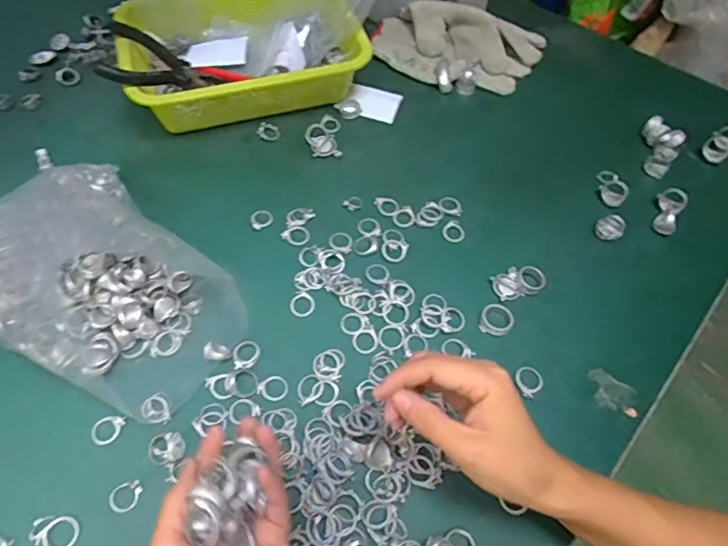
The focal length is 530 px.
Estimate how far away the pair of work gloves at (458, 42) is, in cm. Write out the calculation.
Opposite edges: (381, 21), (530, 72)
True span ≈ 20.2 cm
Span in pixels = √((530 − 381)² + (72 − 21)²) = 157 px
Depth = focal length × true span ÷ span in pixels = 530 × 20.2 ÷ 157 = 68.2 cm
